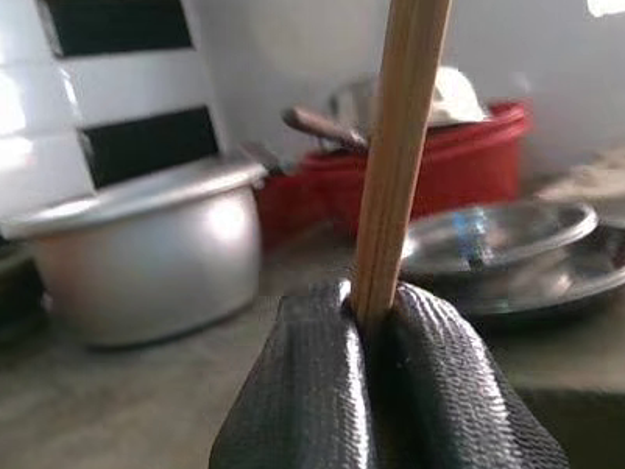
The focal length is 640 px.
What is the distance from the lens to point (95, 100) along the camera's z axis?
3.023 feet

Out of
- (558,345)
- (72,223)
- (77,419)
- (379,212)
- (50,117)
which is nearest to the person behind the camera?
(379,212)

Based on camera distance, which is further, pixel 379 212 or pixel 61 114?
pixel 61 114

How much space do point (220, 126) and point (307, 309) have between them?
42.14 inches

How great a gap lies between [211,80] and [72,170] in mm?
330

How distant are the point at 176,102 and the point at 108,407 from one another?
70.5cm

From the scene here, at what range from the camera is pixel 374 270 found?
0.081 meters

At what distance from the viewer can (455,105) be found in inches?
26.93

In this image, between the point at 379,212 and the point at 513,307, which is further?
the point at 513,307

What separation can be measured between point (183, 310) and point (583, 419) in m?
0.333

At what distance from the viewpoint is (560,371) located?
1.084 feet

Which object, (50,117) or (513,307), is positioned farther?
(50,117)

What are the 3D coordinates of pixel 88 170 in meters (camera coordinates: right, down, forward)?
(-0.321, -0.091, 0.904)

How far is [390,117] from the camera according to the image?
0.077 metres

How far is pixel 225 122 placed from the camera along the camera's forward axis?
44.38 inches

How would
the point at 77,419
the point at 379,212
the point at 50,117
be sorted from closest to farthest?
1. the point at 379,212
2. the point at 77,419
3. the point at 50,117

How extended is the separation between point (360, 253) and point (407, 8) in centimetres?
3.0

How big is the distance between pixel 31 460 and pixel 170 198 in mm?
212

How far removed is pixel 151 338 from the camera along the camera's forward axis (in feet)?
1.760

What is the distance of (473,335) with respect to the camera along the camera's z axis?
3.03 inches

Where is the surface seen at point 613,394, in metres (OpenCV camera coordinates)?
(0.145, 0.077, 0.302)

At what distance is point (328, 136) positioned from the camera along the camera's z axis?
0.558 meters

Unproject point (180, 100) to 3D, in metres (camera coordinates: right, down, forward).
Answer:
(-0.220, -0.221, 1.050)
